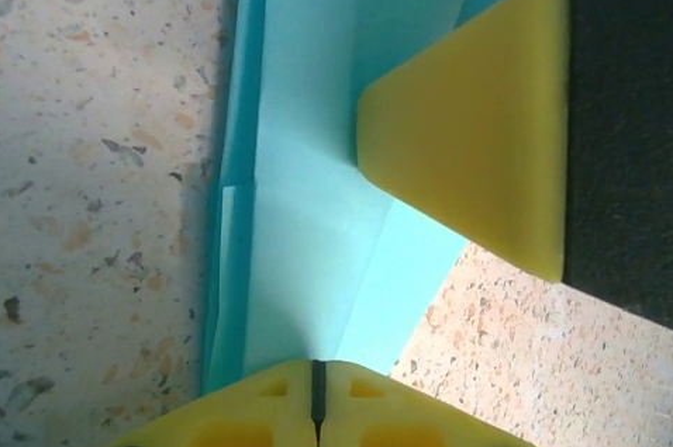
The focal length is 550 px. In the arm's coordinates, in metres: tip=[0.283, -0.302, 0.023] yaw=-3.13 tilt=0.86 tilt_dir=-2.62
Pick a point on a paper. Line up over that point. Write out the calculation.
Paper: pixel (327, 132)
Where the gripper would land: (268, 366)
Offset right in the image ~ 0.009 m
Offset up in the image ~ 0.044 m
Image right, in the arm's axes = (cos(yaw), sin(yaw)) = (cos(-3.13), sin(-3.13)) = (-1.000, -0.012)
Image up, in the arm's axes = (-sin(yaw), cos(yaw)) = (0.012, -1.000)
Move = offset right * image right + offset up * image up = 0.009 * (-1.000, -0.012) + 0.044 * (0.012, -1.000) = (-0.008, -0.044) m
New position = tip + move = (0.283, -0.302) + (-0.008, -0.044) = (0.275, -0.346) m
Distance to move = sqrt((-0.008)**2 + (-0.044)**2) = 0.045 m
Lined up already (within 0.02 m)? 0.045 >= 0.02, so no
